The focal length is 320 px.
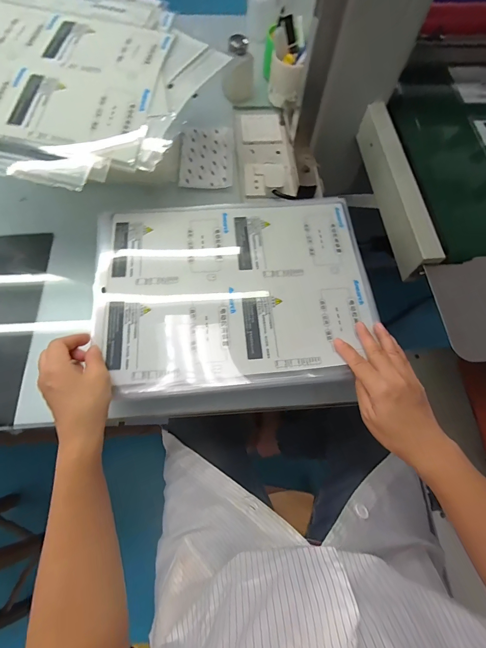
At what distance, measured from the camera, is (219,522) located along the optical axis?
441mm

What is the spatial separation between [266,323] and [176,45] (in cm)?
48.5

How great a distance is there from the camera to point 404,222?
60.0cm

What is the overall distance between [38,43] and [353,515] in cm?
84.0

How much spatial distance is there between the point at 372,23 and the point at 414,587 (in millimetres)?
913

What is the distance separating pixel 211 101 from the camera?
735mm

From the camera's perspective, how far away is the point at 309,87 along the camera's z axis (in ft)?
1.846

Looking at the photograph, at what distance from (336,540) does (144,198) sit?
25.07 inches

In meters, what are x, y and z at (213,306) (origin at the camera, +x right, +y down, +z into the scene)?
(-0.041, -0.024, 0.438)

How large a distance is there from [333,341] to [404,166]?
0.440 meters

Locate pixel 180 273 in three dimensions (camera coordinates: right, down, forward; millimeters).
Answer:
(-91, -73, 459)

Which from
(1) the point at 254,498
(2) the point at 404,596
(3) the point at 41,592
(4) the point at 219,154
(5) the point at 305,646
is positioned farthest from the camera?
(4) the point at 219,154

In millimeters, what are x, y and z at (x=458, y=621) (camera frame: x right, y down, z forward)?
(153, 210, 225)

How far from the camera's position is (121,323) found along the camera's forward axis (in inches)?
16.81

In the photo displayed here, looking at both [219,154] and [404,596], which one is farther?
[219,154]

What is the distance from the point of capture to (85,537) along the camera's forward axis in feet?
0.983

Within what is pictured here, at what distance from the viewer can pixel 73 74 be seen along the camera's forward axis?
475 mm

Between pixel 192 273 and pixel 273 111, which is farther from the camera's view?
pixel 273 111

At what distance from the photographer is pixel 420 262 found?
564mm

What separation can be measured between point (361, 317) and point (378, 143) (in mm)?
476

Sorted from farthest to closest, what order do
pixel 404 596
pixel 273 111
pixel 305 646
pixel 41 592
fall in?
1. pixel 273 111
2. pixel 41 592
3. pixel 404 596
4. pixel 305 646

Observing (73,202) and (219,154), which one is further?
(219,154)

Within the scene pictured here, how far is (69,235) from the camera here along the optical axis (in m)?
0.603
